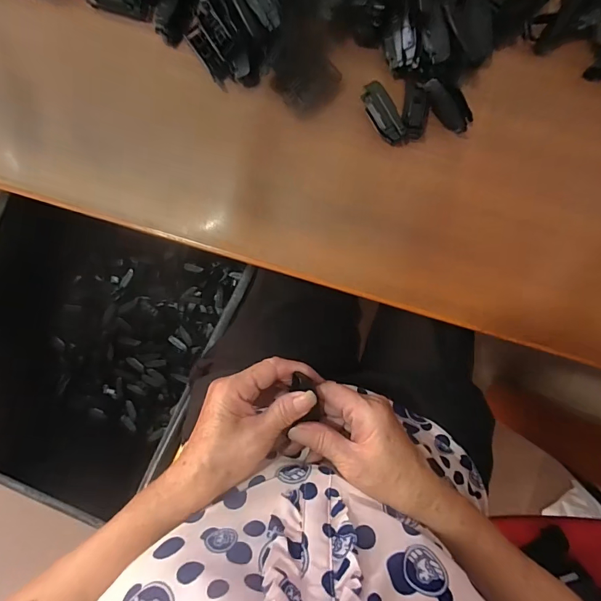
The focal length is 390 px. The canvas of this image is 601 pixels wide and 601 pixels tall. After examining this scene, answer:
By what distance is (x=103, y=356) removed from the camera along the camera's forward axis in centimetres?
91.6

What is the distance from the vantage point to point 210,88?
32.4cm

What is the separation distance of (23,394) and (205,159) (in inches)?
33.02

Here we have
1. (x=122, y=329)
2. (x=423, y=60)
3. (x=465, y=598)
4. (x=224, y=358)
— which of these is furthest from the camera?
(x=122, y=329)

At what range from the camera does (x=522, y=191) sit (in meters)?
0.325

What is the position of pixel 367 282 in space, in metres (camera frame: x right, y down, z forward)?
(0.057, -0.015, 0.332)

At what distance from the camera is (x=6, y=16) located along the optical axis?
0.322m

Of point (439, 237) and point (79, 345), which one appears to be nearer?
point (439, 237)

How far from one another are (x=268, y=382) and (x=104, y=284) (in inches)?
26.92

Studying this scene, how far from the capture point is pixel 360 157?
0.323m

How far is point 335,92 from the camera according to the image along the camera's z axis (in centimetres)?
31.7

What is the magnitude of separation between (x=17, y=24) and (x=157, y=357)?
682mm

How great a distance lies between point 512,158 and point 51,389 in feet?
3.345

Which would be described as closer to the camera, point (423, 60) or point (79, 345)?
point (423, 60)

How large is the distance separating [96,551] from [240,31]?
39.1cm

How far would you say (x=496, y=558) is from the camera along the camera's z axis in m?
0.288

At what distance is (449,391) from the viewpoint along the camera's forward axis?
0.463 m

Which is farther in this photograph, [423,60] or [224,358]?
[224,358]

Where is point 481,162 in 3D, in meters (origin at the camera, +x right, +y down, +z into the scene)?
(0.151, -0.114, 0.321)

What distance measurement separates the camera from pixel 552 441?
2.307 feet

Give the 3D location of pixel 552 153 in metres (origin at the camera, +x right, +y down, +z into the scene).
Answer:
(0.213, -0.125, 0.328)

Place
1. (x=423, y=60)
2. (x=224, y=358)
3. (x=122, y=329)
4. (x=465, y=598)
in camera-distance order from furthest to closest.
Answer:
1. (x=122, y=329)
2. (x=224, y=358)
3. (x=423, y=60)
4. (x=465, y=598)

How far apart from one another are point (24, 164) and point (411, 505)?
41.2cm
